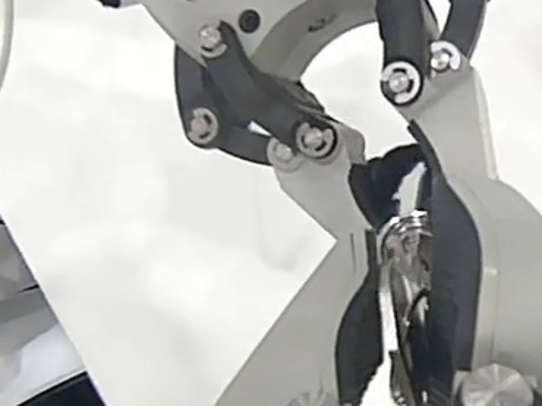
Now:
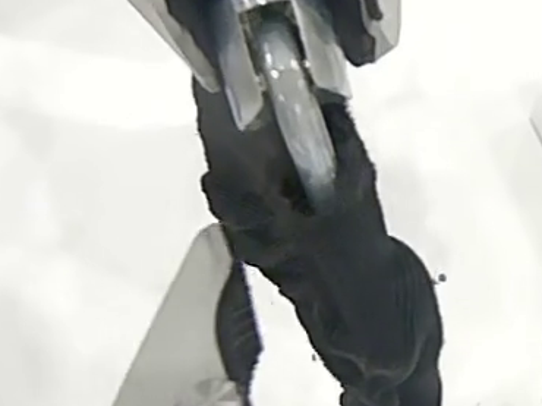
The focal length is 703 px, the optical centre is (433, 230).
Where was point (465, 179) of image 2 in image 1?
[501, 81]
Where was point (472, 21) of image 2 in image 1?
out of view
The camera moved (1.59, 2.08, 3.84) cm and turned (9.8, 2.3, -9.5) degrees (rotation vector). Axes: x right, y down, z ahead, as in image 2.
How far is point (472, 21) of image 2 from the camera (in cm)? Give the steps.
Same point in image 1: out of view, so can't triangulate
Depth by eye ~ 48.6 cm
